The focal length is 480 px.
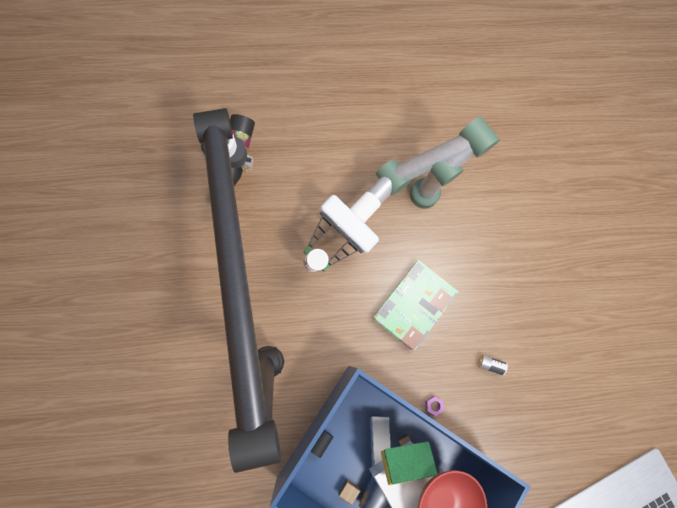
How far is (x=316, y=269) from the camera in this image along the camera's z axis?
1014mm

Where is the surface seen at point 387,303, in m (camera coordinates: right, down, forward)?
(0.119, 0.121, 1.173)

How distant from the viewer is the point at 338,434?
112.9 cm

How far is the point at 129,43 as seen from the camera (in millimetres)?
1299

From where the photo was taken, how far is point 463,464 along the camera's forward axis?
1.13 meters

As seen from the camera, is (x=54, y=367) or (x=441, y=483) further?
(x=54, y=367)

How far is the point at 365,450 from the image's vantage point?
112.6 centimetres

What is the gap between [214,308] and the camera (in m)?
1.17

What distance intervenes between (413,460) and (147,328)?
0.68 metres

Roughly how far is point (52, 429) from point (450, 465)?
3.014 feet

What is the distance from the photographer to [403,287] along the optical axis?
118.4 centimetres

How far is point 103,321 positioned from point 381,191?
2.382 ft

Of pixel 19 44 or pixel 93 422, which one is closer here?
pixel 93 422

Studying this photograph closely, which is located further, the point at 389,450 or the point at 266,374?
the point at 389,450

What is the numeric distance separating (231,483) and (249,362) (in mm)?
559

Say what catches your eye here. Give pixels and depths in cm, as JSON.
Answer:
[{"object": "sponge", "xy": [408, 463], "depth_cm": 95.9}, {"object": "cylinder", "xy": [321, 444], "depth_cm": 109.2}, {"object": "book", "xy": [415, 305], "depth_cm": 117.7}, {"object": "block", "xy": [349, 492], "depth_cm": 107.3}]

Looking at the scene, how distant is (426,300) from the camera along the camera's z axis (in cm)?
118.1

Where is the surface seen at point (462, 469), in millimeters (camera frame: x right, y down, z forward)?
(291, 506, 1131)
